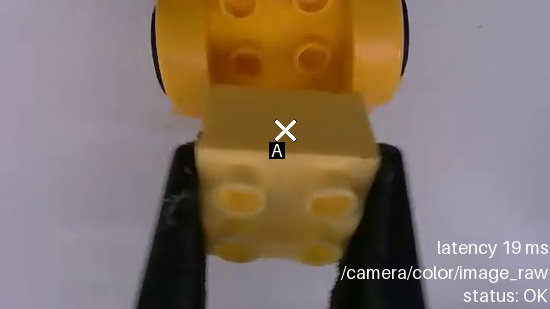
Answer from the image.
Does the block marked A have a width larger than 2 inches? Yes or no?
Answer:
no
